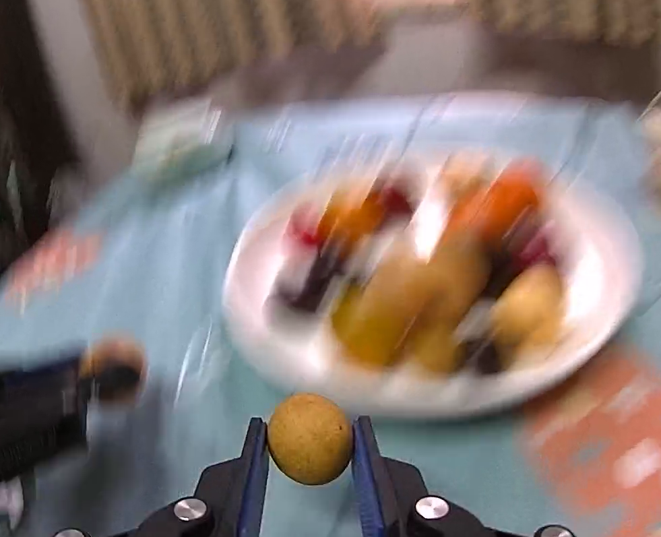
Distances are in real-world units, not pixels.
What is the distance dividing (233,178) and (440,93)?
0.721 meters

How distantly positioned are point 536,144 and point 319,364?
367 mm

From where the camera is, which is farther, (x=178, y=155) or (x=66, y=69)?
(x=66, y=69)

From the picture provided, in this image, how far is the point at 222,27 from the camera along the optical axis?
913mm

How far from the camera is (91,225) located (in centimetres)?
49.6

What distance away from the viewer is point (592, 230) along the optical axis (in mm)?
239

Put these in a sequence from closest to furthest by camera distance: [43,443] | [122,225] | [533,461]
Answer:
[43,443] < [533,461] < [122,225]

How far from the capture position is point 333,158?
1.537 ft

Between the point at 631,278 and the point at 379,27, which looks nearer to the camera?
the point at 631,278

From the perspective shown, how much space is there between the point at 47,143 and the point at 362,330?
166.5 centimetres

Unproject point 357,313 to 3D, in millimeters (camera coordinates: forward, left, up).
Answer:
(193, -13, -21)

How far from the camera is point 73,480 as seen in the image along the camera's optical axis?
0.183 m

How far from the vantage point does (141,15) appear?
0.946 m

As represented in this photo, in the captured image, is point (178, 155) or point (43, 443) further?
point (178, 155)

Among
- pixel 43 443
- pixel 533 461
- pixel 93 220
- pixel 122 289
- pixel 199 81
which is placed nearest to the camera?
pixel 43 443

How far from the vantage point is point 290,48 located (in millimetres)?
872

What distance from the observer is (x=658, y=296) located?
0.205 metres

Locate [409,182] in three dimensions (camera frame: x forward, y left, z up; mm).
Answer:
(308, -60, 66)

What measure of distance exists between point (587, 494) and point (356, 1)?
102.8 cm

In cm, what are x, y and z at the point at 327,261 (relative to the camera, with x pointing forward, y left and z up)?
(25.8, 0.2, 0.4)

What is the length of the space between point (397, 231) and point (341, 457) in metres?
0.222

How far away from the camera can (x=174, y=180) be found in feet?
1.646

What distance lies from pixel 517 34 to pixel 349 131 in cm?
64.9
